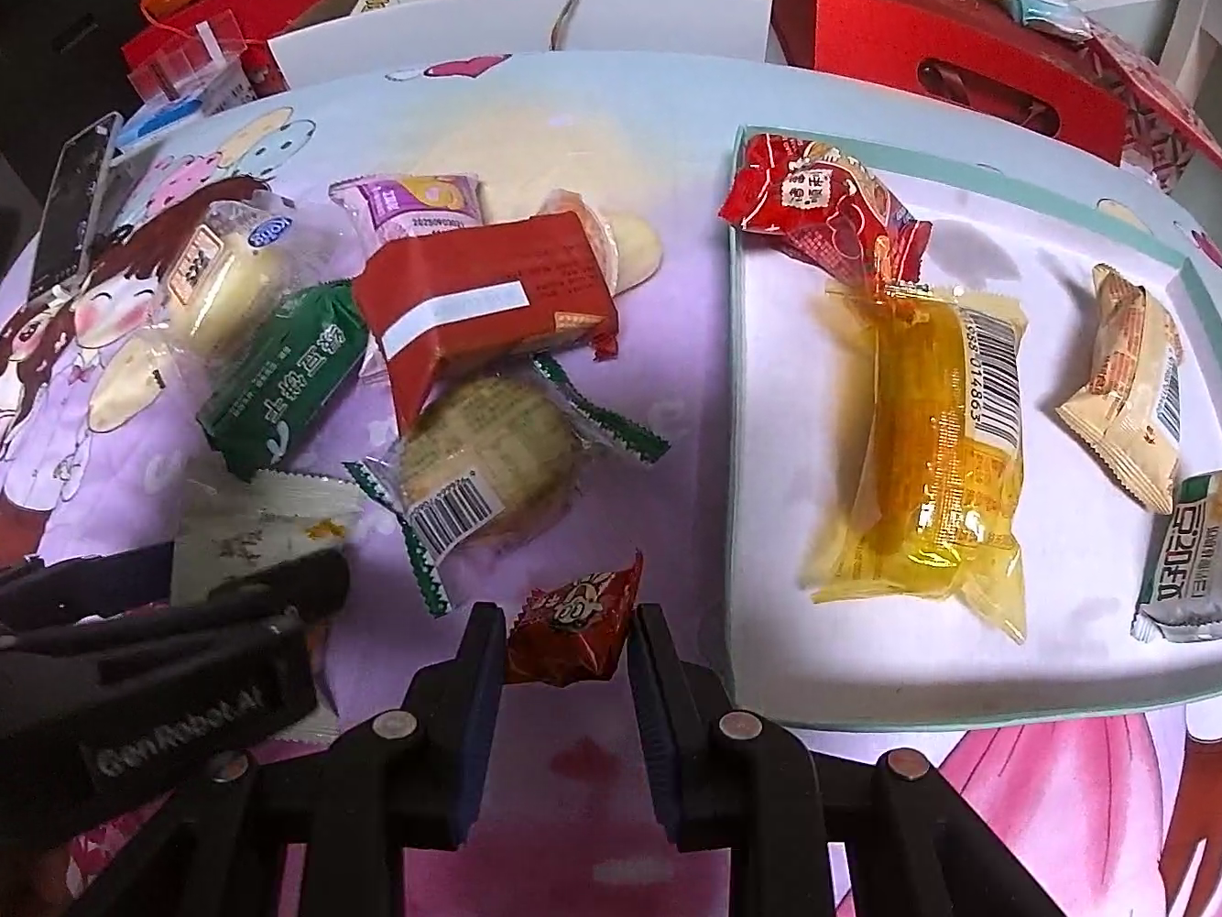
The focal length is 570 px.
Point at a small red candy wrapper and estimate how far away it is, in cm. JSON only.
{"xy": [575, 620], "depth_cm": 11.1}
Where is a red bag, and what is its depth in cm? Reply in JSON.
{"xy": [821, 201], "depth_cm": 16.2}
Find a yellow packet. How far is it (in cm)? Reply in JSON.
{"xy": [921, 458], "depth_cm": 12.0}
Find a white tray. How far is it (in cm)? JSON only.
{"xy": [770, 559], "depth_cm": 15.4}
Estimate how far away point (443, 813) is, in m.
0.065
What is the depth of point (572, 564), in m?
0.161
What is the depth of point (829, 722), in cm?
12.6
